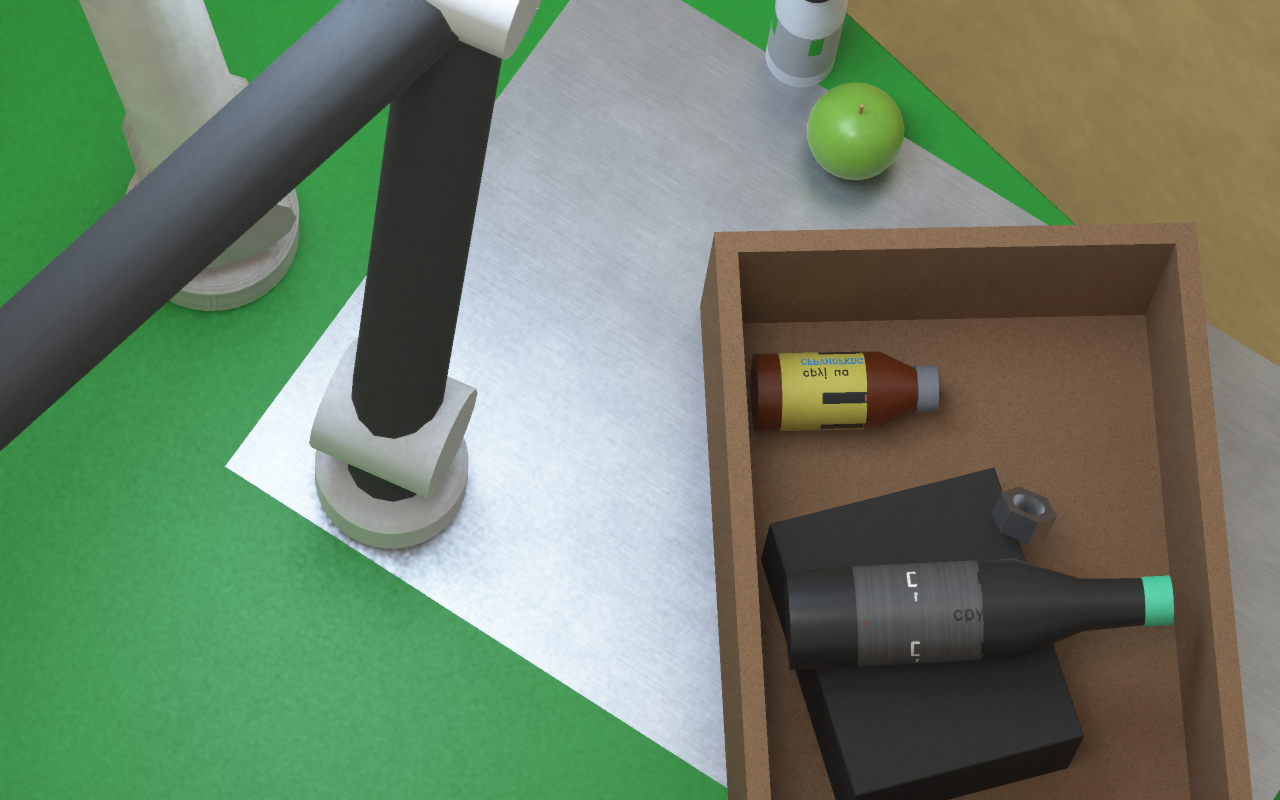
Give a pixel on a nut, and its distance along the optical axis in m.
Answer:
(1024, 515), 2.883 m

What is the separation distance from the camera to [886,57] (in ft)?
10.160

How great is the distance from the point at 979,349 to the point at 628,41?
309 millimetres

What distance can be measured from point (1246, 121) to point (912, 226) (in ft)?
1.771

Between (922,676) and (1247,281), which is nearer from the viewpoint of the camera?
(922,676)

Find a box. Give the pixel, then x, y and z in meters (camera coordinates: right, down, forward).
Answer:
(924, 704), at (0.172, 0.184, 2.863)

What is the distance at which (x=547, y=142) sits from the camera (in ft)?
10.038

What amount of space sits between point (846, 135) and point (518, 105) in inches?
8.58

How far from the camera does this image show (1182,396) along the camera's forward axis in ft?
9.579

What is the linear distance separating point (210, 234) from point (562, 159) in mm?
643

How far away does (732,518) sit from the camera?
9.337 ft

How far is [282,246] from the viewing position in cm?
298.4

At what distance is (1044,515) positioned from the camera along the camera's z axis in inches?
113.81

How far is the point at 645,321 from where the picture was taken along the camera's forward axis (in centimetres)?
301.9

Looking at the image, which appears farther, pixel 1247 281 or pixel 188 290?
pixel 1247 281

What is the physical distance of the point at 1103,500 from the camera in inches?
117.74

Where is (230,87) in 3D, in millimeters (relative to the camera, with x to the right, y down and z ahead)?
(-242, -185, 2803)

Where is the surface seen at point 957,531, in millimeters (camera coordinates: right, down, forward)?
(195, 81, 2905)

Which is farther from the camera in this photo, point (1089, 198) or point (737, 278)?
point (1089, 198)
